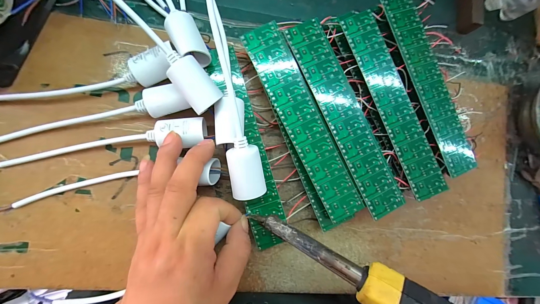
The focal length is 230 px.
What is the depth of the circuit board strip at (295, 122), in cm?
22.4
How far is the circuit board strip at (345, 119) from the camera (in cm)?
22.7
